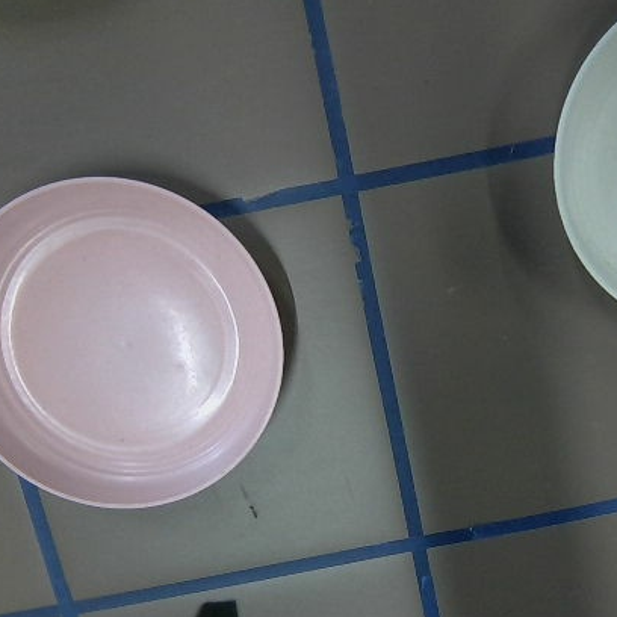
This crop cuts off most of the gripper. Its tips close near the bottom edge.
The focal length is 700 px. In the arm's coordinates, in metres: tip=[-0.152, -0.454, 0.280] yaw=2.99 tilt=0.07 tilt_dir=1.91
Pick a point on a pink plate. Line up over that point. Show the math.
Pink plate: pixel (112, 336)
Where the gripper would land: (401, 370)
Gap right in the image ≈ -0.182 m
Gap up in the image ≈ 0.029 m
Image right, in the arm's axes = (cos(yaw), sin(yaw)) = (cos(2.99), sin(2.99)) = (-0.989, 0.151)
Image up, in the arm's axes = (-sin(yaw), cos(yaw)) = (-0.151, -0.989)
Move = gap right · image right + gap up · image up = -0.182 · (-0.989, 0.151) + 0.029 · (-0.151, -0.989) = (0.176, -0.056) m
Goal = tip + move = (-0.152, -0.454) + (0.176, -0.056) = (0.024, -0.510) m
Distance to move = √(0.176² + (-0.056)²) = 0.185 m
Lined up before moving (within 0.02 m)? 0.185 ≥ 0.02, so no
